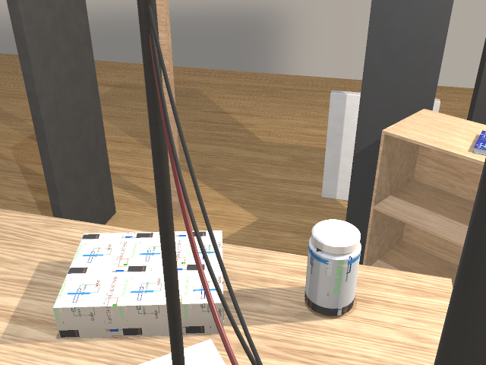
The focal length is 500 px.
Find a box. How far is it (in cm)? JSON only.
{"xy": [133, 287], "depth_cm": 66.3}
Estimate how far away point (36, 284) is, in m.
0.750
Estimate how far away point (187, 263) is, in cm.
70.7
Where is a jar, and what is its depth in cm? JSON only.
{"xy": [332, 267], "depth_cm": 64.4}
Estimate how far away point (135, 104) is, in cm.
416.4
